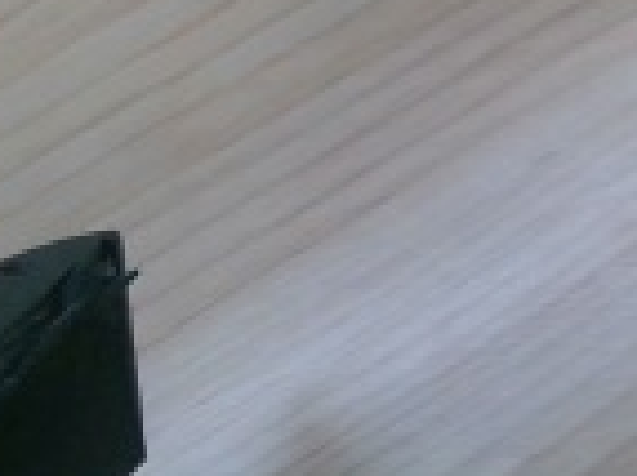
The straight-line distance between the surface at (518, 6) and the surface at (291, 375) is 68 mm.
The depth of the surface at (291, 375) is 141 mm.
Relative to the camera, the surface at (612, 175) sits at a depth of 140 mm.
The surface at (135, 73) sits 162 mm from the camera.
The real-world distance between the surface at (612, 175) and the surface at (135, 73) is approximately 78 mm.
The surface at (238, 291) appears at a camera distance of 146 mm.
